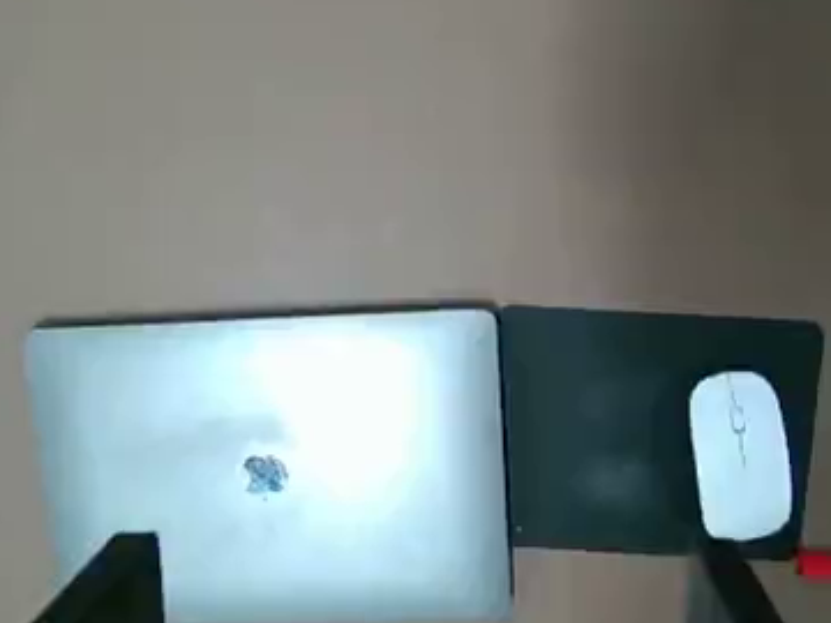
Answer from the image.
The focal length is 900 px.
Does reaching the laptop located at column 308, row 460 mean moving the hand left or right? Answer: Left.
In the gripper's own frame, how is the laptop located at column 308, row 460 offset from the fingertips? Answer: 109 mm to the left; 134 mm down; 406 mm forward.
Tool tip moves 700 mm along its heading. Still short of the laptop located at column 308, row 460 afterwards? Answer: No
